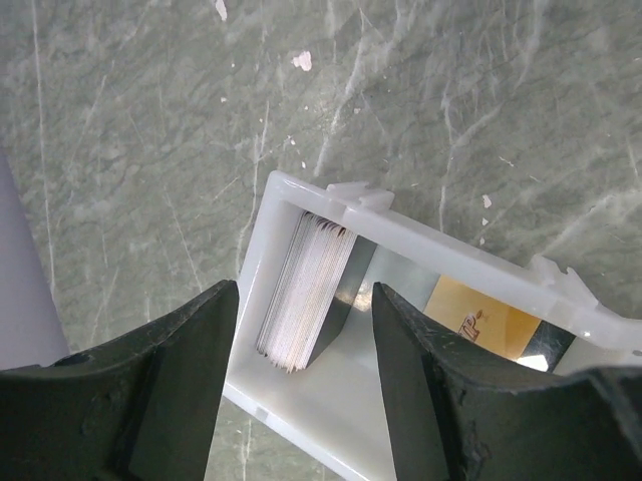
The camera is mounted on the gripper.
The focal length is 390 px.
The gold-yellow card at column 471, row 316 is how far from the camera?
around 20.9 centimetres
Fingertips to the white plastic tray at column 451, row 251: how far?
around 5.0 centimetres
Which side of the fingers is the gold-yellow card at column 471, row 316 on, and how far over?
7.9 centimetres to the right
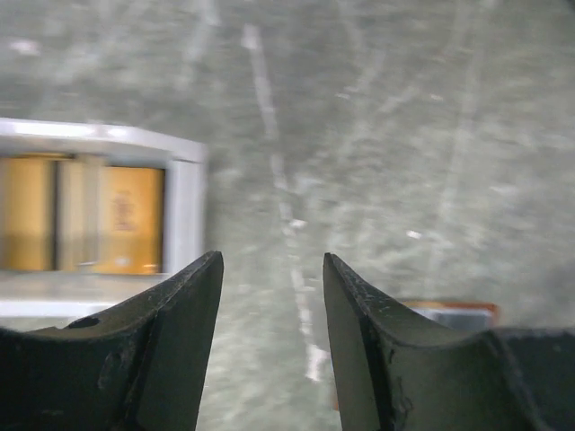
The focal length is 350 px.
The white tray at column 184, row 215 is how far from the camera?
around 26.8 centimetres
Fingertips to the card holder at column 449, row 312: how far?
around 25.4 centimetres
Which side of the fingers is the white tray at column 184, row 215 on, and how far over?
8.0 centimetres to the left
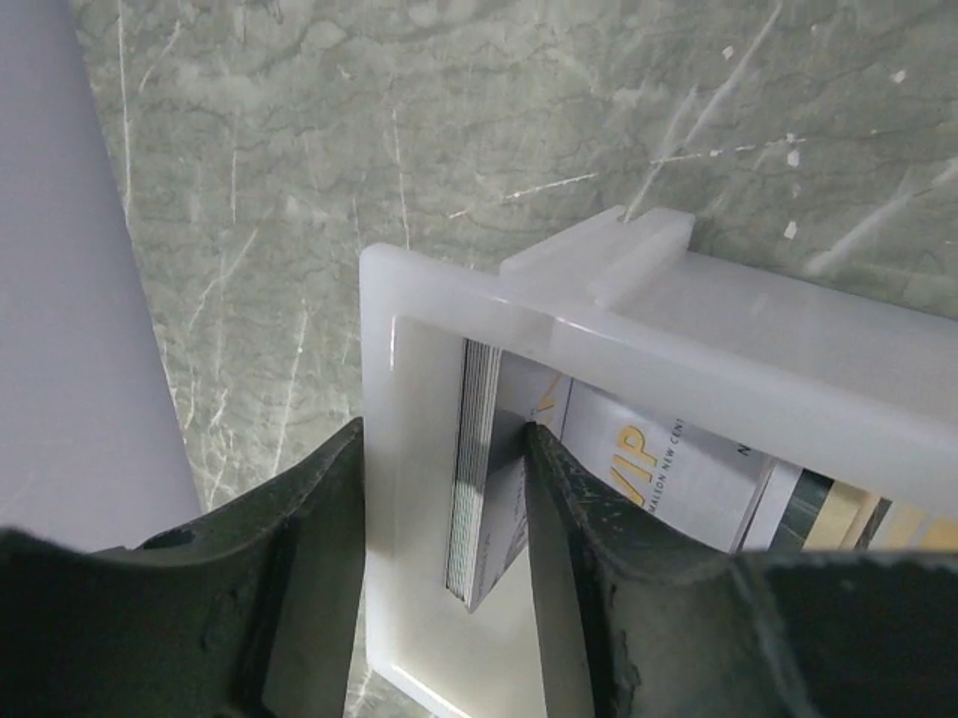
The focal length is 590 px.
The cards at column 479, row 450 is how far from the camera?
around 13.2 centimetres
